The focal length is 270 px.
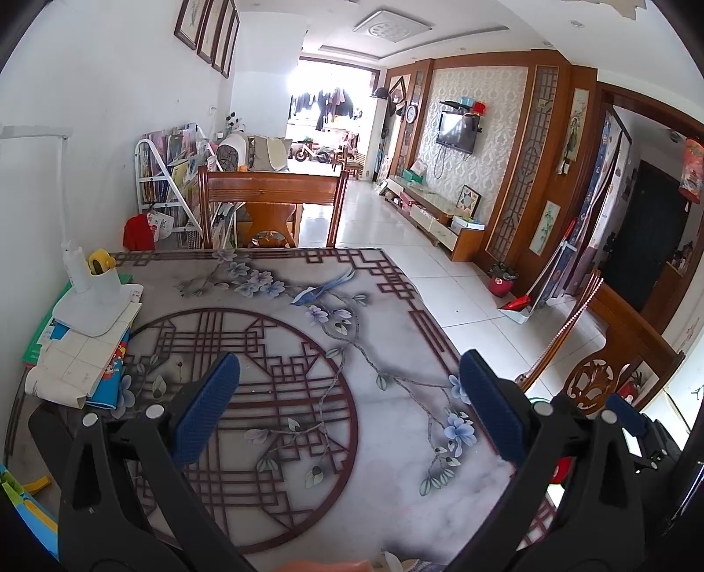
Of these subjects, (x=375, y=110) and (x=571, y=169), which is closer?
(x=571, y=169)

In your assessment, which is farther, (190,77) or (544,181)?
(544,181)

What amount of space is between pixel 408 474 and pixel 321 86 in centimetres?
556.3

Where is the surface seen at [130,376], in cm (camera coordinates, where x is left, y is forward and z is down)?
(34.9, 30.1, 15.9)

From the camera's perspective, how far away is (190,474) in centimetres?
22.0

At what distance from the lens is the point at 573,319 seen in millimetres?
548

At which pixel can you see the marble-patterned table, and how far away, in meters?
(396, 484), 0.263 meters

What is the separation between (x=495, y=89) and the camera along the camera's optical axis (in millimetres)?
2126

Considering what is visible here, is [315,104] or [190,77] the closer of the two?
[190,77]

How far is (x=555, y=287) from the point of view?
203.7cm

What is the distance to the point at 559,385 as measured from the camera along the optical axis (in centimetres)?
132.9

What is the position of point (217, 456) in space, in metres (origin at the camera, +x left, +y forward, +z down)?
(0.166, 0.253, 0.225)

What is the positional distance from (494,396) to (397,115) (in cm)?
491.0

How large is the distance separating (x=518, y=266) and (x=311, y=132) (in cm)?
443.8

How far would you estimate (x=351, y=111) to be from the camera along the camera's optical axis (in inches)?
183.32

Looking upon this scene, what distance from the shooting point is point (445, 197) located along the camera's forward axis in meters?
3.192

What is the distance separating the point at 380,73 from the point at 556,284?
4.854 m

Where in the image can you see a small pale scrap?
(391, 561)

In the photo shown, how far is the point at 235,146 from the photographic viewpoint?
79.84 inches
